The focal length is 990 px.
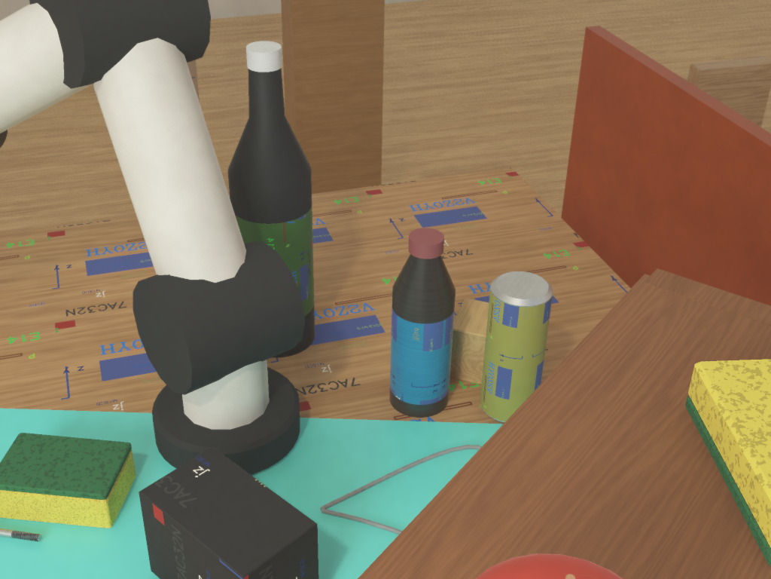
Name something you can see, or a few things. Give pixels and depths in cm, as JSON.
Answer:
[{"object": "bolt", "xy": [20, 534], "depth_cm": 76.6}, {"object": "bottle", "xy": [275, 180], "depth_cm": 87.8}]

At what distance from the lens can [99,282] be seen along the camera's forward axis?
1.088 m

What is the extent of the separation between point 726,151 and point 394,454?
49.2cm

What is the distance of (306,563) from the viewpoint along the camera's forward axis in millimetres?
689

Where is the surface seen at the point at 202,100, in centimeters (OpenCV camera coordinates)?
(-63.0, -64.8, 341.3)

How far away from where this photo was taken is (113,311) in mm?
1040

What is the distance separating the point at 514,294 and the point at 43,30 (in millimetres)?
426

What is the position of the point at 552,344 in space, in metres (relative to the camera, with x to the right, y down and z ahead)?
(0.169, 0.055, 1.006)

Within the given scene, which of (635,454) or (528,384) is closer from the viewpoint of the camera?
(635,454)

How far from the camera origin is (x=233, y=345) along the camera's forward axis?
2.536ft

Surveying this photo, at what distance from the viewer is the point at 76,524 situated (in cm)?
78.1

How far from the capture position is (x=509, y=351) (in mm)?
853

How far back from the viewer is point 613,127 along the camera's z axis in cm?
126.1

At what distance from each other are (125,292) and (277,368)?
0.219 meters

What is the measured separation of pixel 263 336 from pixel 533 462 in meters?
0.409

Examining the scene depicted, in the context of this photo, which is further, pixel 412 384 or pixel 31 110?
pixel 412 384

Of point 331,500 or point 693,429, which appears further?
point 331,500

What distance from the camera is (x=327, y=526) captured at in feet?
2.587
